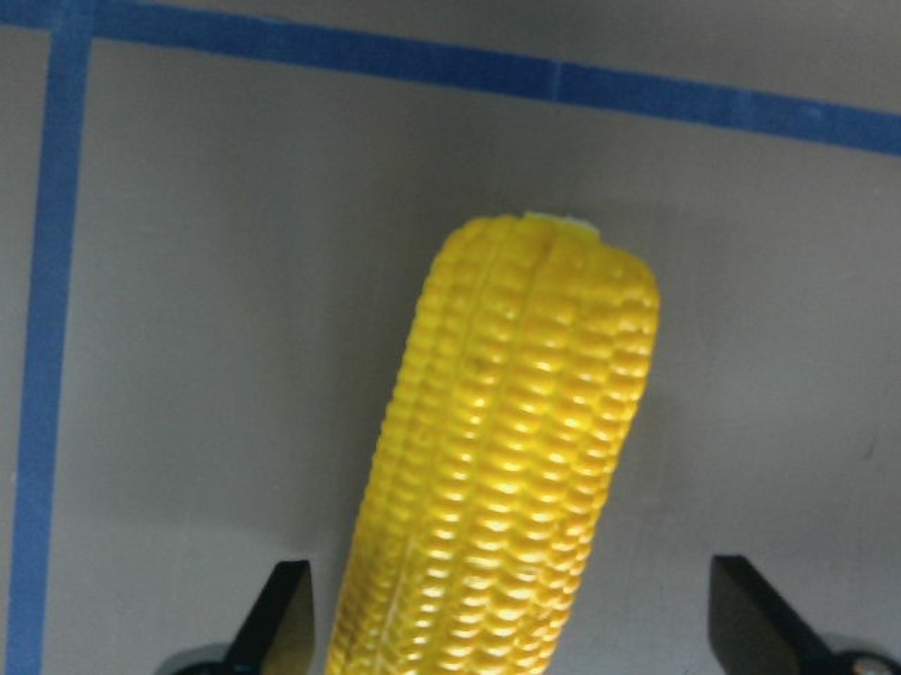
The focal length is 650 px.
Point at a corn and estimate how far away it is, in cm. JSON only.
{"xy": [524, 373], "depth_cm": 11.7}
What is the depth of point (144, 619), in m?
0.17
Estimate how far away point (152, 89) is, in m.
0.16
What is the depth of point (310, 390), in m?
0.17
